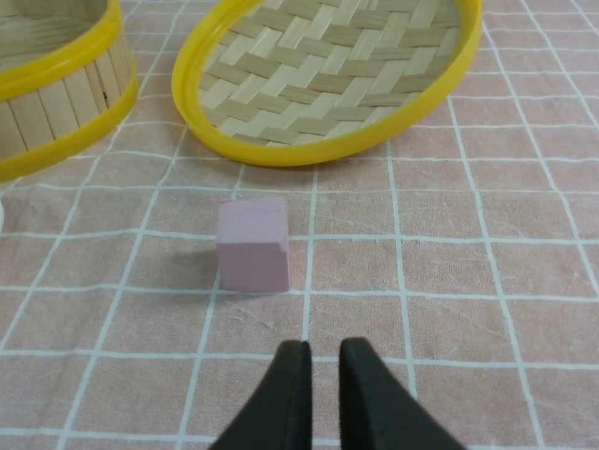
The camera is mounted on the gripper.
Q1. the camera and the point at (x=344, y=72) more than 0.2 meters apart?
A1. yes

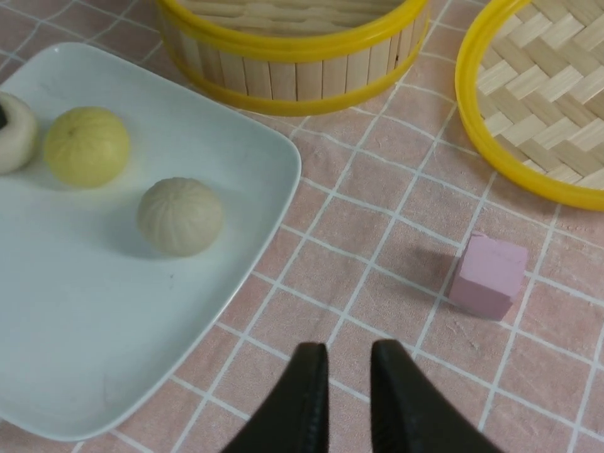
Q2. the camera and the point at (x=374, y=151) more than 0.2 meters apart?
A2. yes

